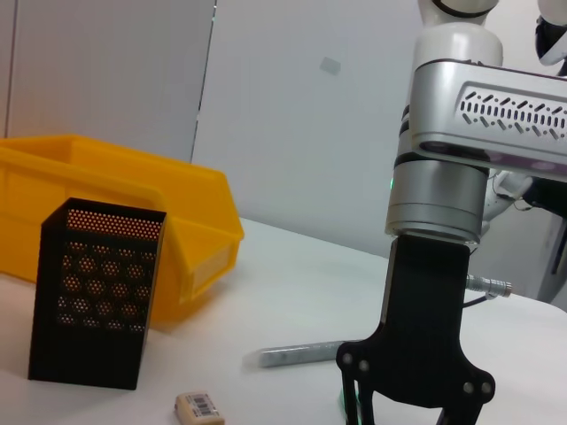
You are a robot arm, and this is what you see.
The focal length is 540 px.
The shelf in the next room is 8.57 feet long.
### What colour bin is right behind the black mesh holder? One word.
Yellow

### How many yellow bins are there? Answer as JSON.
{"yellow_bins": 1}

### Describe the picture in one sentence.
A robot arm with a black gripper is over a white table holding a yellow plastic bin, a black mesh holder, a small beige block and a grey rod.

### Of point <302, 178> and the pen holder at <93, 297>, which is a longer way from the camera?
Point <302, 178> is further.

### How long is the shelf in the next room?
8.57 feet

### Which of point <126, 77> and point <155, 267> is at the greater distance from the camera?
Point <126, 77>.

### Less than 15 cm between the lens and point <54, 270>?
No.

